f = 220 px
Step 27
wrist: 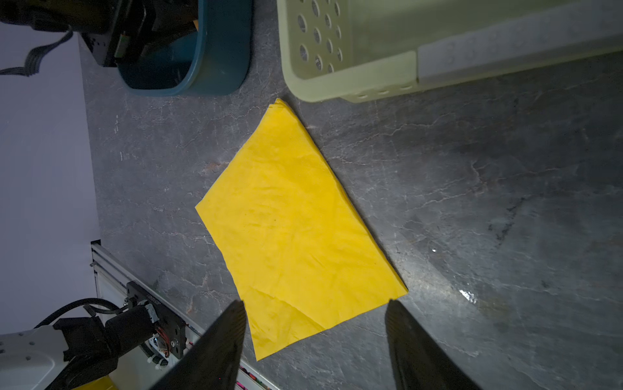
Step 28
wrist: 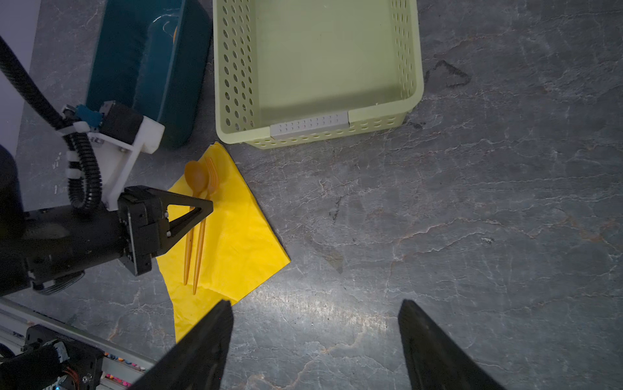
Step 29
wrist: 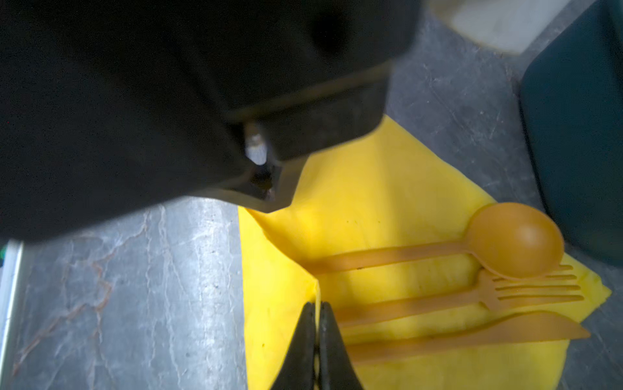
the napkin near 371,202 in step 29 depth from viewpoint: 13.7 centimetres
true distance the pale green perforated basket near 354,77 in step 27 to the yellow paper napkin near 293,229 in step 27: 16.2 centimetres
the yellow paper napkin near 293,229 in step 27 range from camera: 22.8 centimetres
